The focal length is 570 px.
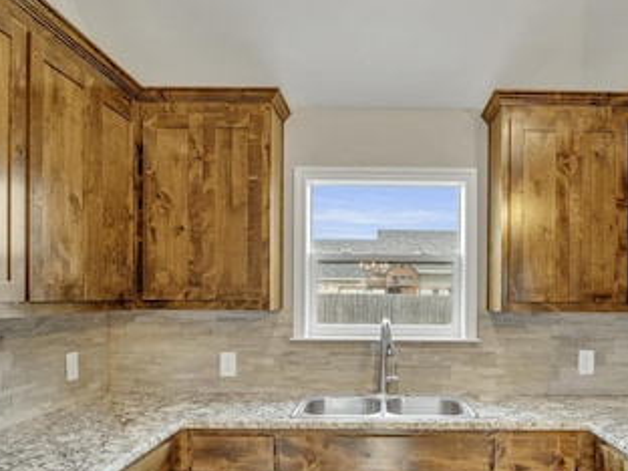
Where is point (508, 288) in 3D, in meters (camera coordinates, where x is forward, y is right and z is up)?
(2.64, 0.94, -0.26)

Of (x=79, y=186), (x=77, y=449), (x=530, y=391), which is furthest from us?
(x=530, y=391)

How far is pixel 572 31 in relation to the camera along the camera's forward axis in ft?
8.68

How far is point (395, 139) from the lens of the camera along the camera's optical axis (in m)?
3.11

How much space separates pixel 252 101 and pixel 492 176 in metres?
1.24

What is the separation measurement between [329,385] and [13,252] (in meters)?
1.63

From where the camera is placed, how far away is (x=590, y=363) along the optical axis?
9.20ft

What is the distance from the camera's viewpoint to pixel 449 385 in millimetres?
2887

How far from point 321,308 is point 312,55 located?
128 centimetres

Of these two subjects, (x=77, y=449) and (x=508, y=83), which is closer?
(x=77, y=449)

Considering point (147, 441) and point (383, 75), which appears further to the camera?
point (383, 75)

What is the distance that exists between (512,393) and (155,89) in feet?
7.58

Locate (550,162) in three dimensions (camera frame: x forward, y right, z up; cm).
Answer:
(265, 113, 34)

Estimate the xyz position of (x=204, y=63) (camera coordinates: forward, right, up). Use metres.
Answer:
(2.98, -0.50, 0.81)

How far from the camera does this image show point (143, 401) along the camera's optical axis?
9.32 ft

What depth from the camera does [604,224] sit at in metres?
2.57

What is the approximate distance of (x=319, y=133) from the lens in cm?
316

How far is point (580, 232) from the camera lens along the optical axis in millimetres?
2585

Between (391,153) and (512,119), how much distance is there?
674 mm

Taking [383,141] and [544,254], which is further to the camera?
[383,141]

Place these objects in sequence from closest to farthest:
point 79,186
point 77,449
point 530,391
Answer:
point 77,449 < point 79,186 < point 530,391

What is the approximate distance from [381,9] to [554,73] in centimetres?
91

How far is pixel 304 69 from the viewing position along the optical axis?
117 inches
